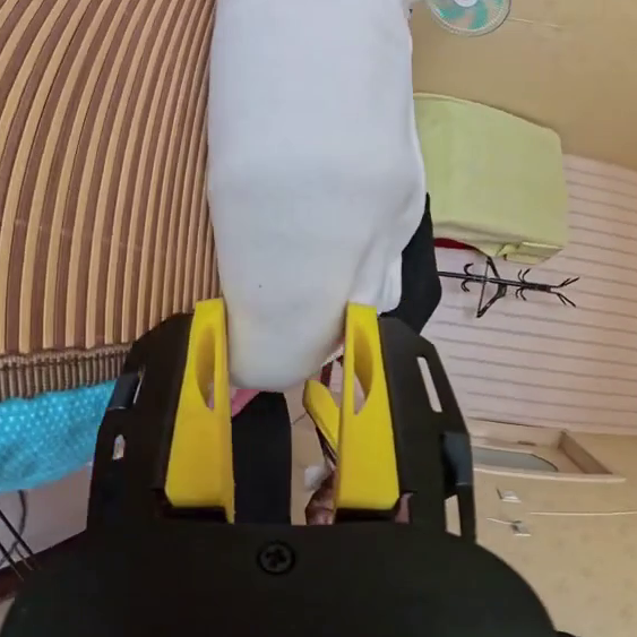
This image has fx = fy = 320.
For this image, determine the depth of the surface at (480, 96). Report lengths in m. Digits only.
1.89

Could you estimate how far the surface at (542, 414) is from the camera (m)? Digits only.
2.43

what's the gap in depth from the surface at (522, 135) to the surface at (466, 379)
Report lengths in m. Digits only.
0.62

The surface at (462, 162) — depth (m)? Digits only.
2.03

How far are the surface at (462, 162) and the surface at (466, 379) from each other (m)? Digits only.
1.75

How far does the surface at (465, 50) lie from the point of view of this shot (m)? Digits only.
1.47

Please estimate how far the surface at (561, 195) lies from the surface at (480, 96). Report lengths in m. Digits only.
0.98

